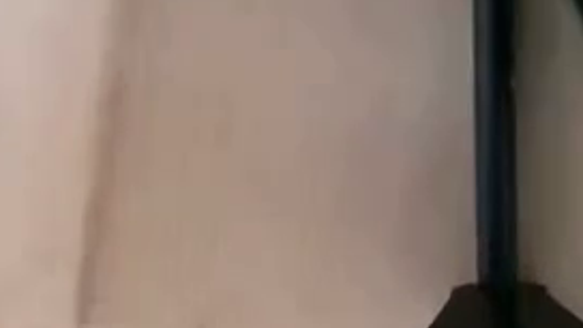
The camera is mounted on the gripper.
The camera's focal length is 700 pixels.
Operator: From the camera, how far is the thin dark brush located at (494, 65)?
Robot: 99 mm, roughly.
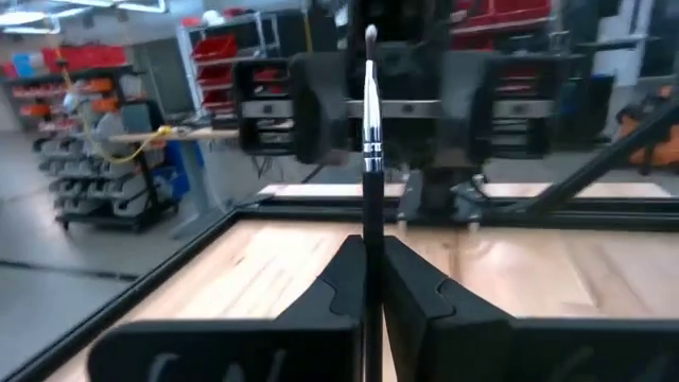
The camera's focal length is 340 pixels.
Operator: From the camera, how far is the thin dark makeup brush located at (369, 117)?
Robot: 99 mm, roughly.
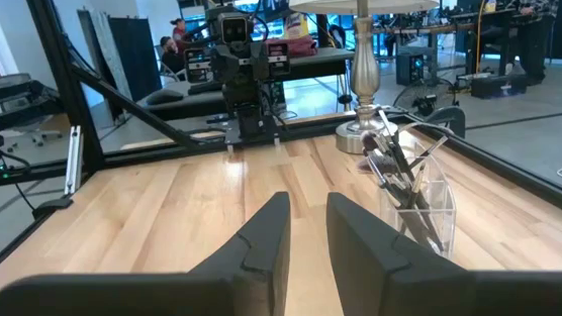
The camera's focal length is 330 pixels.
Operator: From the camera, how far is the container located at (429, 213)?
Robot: 312 mm, roughly.
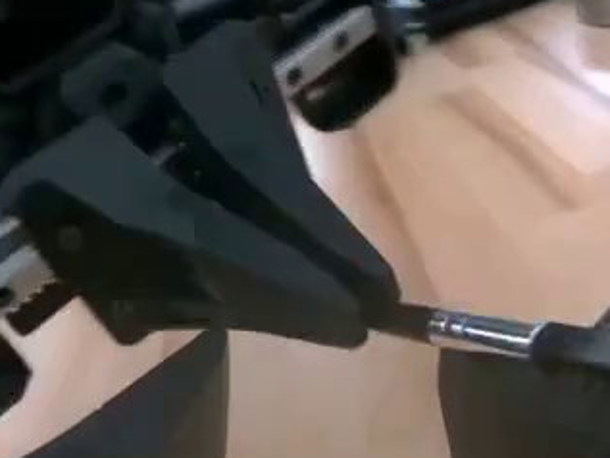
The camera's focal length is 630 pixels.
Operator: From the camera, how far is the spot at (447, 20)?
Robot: 594 mm, roughly.
